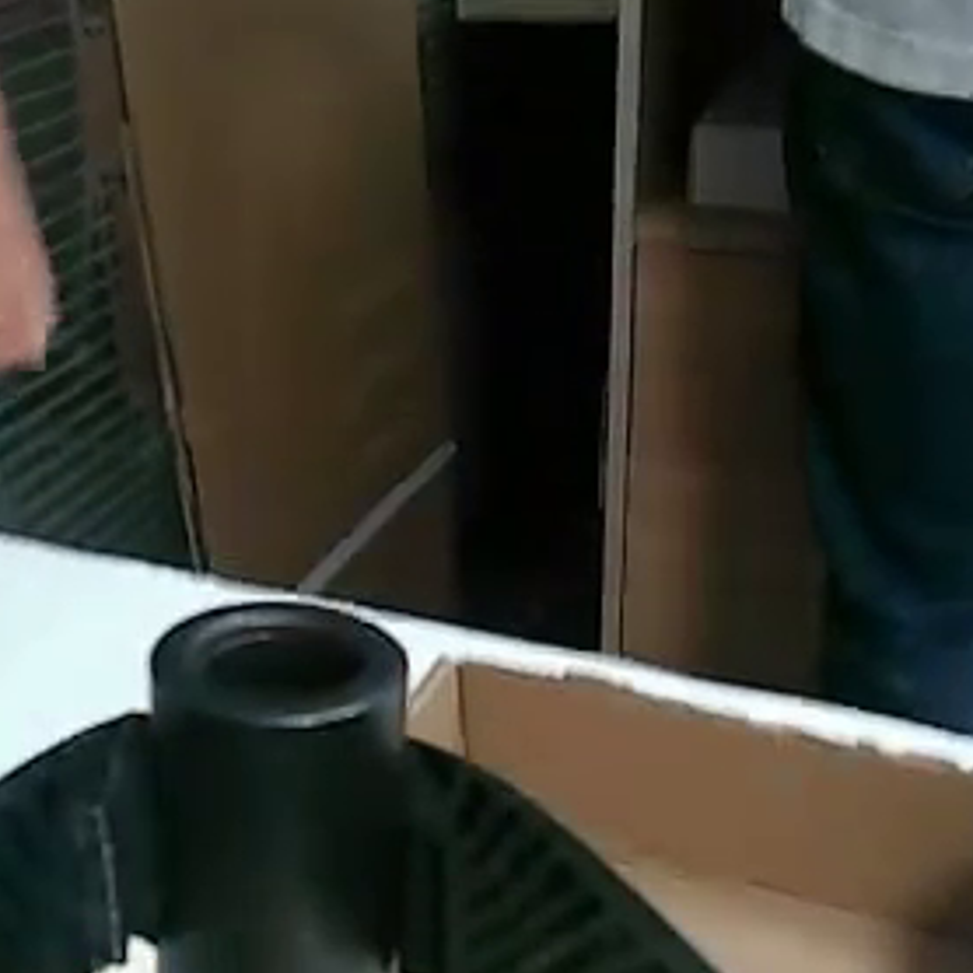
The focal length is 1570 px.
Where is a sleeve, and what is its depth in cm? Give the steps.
Pixel: (278, 866)
Opposite edges: (159, 865), (404, 860)
Apparent size = √((404 - 159)² + (865 - 860)²) = 245 px
Actual size ≈ 2.0 cm
Distance from the camera = focal length × actual size / apparent size = 1570 × 2.0 / 245 = 12.8 cm
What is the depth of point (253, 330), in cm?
141.5
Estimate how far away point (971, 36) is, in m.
0.876
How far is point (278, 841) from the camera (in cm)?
12.6
